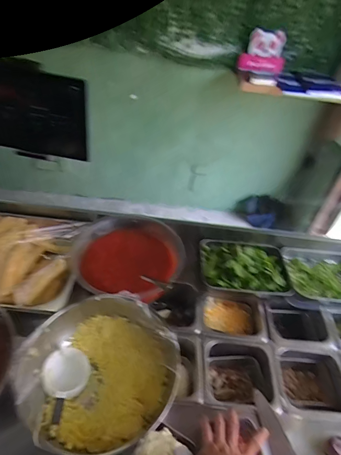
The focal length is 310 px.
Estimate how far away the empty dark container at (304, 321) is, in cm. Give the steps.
Opposite edges: (268, 325), (333, 329)
Actual span ≈ 18.6 cm
Span in pixels = √((333 − 268)² + (329 − 325)²) = 65 px
Distance from the camera = focal length × actual span ÷ span in pixels = 310 × 18.6 ÷ 65 = 88.7 cm
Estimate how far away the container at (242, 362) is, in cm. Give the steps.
Opposite edges: (204, 368), (274, 368)
Actual span ≈ 17.1 cm
Span in pixels = 274 − 204 = 70 px
Distance from the camera = focal length × actual span ÷ span in pixels = 310 × 17.1 ÷ 70 = 75.7 cm
